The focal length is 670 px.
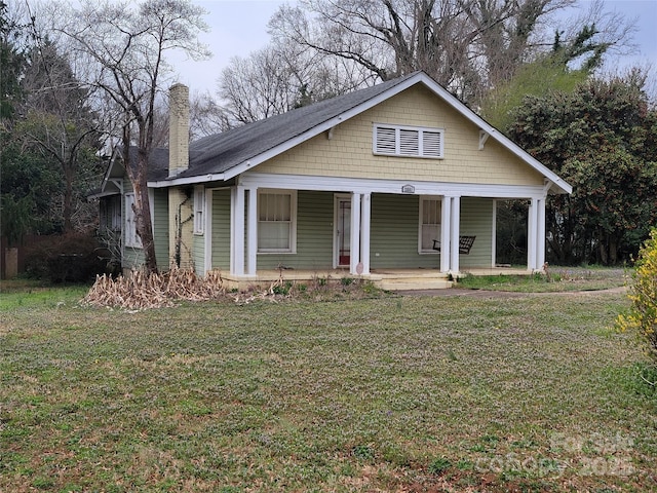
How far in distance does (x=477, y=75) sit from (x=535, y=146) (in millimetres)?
9692

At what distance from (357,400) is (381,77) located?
32105 millimetres

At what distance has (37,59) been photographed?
27.0m

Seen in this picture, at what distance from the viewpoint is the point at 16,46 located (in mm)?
20125

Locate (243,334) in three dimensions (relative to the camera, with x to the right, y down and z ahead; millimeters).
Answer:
(-1205, 1248, 9500)

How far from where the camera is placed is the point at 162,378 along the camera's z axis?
691cm

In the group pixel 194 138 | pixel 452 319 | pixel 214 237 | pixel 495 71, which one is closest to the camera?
pixel 452 319

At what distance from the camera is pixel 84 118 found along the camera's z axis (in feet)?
87.5

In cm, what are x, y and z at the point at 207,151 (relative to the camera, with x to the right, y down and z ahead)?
(-357, -281, 1975)

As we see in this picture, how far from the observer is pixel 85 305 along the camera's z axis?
12.5 metres

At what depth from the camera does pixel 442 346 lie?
342 inches

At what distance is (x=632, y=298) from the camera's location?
6355 mm

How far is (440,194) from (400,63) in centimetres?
2041

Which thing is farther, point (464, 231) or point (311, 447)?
point (464, 231)

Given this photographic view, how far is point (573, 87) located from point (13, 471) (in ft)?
89.2

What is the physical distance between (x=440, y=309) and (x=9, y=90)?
1226 centimetres

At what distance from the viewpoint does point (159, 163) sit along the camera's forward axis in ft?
63.2

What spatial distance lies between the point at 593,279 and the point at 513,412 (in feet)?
41.9

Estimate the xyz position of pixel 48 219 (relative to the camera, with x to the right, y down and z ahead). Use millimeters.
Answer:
(-9698, -943, 23156)

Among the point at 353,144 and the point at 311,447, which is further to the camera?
the point at 353,144

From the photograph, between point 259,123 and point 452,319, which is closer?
point 452,319

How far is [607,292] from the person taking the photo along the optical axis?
583 inches

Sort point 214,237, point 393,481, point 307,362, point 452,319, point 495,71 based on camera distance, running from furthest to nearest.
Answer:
point 495,71 > point 214,237 > point 452,319 > point 307,362 > point 393,481
